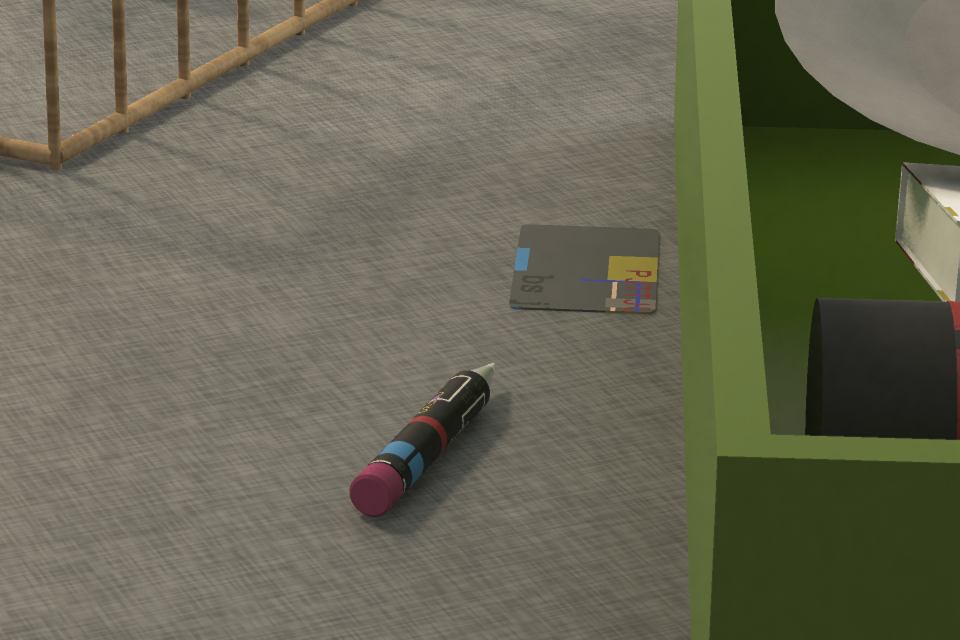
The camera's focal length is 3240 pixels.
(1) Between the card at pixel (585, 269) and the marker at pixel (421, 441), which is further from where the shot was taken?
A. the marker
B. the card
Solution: B
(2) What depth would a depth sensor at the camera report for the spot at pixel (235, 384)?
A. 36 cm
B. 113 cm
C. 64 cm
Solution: B
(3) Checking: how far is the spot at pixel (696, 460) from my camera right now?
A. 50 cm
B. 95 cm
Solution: B
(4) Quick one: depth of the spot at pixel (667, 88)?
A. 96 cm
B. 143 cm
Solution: B
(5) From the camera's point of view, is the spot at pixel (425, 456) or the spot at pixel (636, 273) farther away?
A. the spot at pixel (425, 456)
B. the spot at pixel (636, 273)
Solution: B
